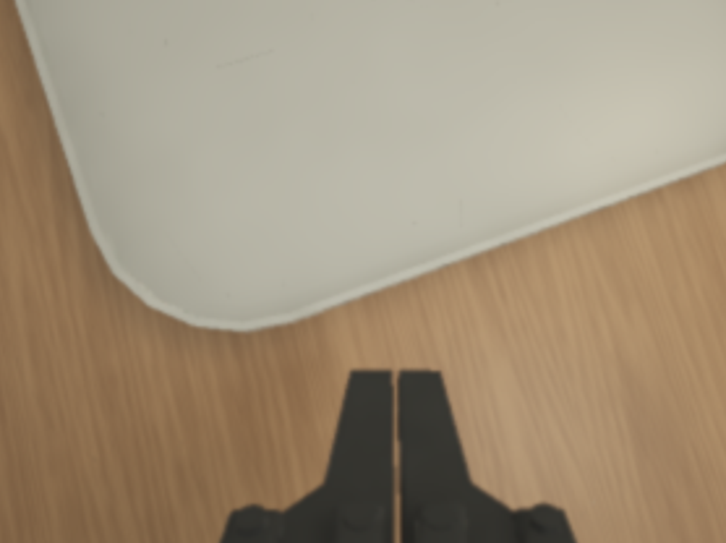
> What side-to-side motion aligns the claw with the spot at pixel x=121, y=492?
Estimate: 81 millimetres to the left.
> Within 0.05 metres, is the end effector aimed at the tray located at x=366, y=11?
Nope
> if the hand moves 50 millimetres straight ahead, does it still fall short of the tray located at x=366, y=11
Yep
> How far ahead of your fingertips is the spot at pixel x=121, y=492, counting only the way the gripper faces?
Approximately 30 millimetres.
